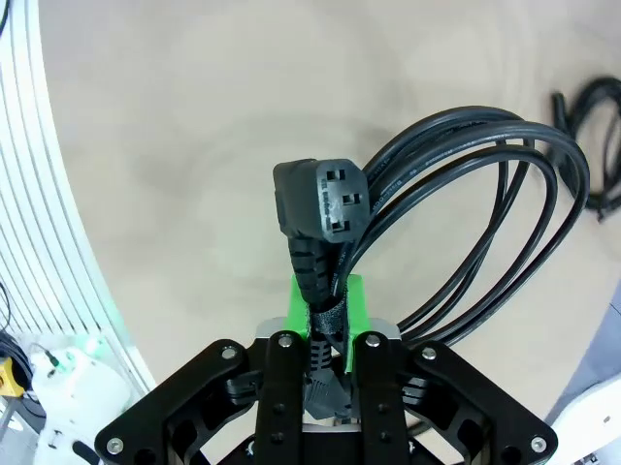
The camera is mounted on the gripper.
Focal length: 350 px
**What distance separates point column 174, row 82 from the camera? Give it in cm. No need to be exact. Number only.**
21

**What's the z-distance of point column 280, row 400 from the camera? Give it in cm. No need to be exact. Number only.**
9

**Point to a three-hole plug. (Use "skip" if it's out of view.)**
column 322, row 199

